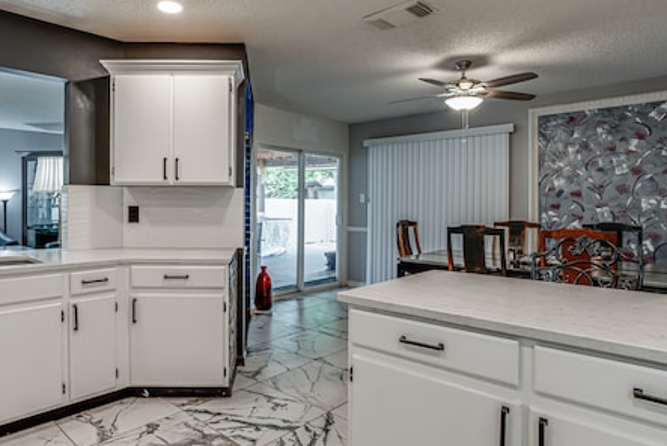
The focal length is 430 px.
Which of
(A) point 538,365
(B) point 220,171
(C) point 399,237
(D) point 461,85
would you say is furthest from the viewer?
(C) point 399,237

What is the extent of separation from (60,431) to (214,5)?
8.31ft

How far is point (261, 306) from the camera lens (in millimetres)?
4882

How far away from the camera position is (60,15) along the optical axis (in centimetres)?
249

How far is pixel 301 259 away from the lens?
596 cm

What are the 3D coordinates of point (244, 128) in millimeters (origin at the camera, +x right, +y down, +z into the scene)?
(-698, -731, 3278)

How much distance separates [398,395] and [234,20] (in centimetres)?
237

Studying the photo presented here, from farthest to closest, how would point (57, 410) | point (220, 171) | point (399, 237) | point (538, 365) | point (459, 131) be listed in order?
point (459, 131), point (399, 237), point (220, 171), point (57, 410), point (538, 365)

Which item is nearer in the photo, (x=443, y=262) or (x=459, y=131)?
(x=443, y=262)

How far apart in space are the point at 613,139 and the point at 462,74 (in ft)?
6.05

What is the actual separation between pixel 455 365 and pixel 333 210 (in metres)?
5.10

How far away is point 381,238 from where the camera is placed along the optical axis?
6.23m

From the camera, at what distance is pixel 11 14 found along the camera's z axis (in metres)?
2.42

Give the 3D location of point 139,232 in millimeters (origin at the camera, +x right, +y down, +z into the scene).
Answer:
(-1447, 72, 3073)

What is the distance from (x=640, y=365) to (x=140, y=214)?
290 cm

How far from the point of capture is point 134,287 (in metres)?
2.55

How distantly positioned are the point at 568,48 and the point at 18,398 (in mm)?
4340

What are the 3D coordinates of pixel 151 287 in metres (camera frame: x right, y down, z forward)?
(-1.13, 0.39, 2.57)

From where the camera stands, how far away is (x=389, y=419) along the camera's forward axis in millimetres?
1591

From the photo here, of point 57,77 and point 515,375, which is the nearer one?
point 515,375

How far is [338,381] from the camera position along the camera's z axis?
3.07 meters

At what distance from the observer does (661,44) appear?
3515mm

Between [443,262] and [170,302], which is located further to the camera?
[443,262]
